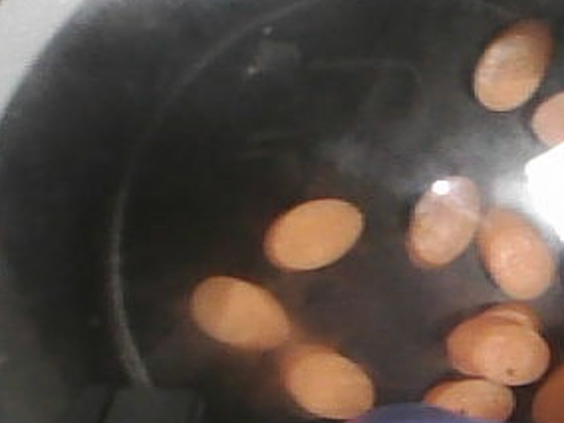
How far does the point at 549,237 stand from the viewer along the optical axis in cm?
25.4

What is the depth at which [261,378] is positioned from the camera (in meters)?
0.26

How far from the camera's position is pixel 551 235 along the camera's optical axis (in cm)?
25.4

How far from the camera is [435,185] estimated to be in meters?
0.25

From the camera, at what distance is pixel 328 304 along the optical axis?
25.7 centimetres

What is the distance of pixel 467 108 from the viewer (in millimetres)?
250

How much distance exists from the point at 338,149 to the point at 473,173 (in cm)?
3.6

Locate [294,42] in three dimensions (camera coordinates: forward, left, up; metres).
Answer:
(0.254, -0.004, 0.043)

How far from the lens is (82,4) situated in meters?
0.25

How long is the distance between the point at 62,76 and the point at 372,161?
0.08 meters

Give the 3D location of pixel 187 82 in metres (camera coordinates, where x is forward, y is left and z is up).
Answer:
(0.257, 0.023, 0.033)

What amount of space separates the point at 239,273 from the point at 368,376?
0.04m

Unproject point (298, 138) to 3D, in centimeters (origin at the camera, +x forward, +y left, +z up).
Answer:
(25.3, -0.4, 1.9)

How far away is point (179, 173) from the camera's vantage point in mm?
261

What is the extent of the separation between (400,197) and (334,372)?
5.0 cm

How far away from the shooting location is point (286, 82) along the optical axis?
0.25 meters

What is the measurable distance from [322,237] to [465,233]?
38 millimetres

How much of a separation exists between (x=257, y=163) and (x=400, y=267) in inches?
1.80
